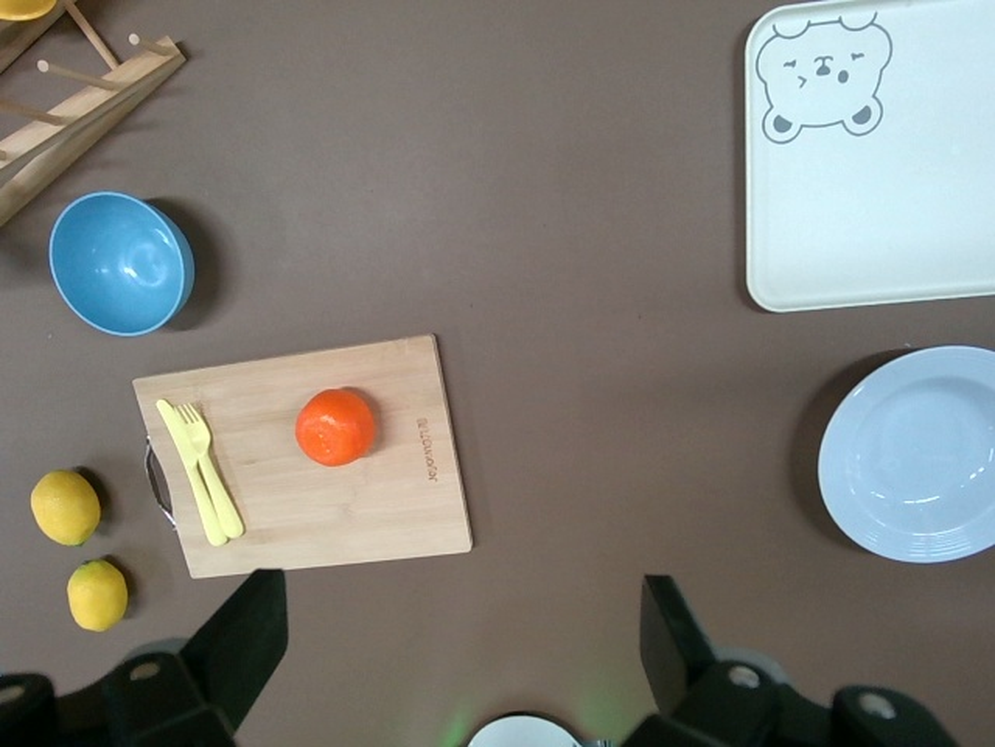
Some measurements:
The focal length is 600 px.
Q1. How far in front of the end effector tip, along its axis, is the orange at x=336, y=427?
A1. Around 40.3 cm forward.

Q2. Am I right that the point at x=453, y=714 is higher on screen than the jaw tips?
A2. No.

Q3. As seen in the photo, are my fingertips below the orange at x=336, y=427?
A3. Yes.

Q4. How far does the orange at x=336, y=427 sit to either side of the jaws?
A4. Should be 14.7 cm left.

